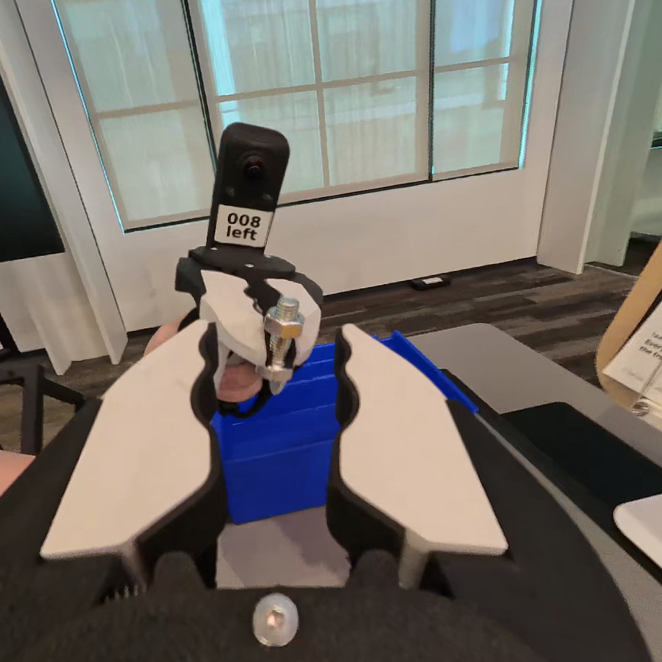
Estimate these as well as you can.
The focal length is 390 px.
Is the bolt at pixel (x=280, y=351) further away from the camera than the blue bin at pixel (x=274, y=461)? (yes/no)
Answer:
No
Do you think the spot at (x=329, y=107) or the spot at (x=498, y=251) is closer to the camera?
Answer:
spot at (x=329, y=107)
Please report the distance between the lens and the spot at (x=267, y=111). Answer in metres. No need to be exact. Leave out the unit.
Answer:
2.6
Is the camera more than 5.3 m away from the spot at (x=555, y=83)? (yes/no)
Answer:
No
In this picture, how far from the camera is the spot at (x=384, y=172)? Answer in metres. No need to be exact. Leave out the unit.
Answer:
3.0
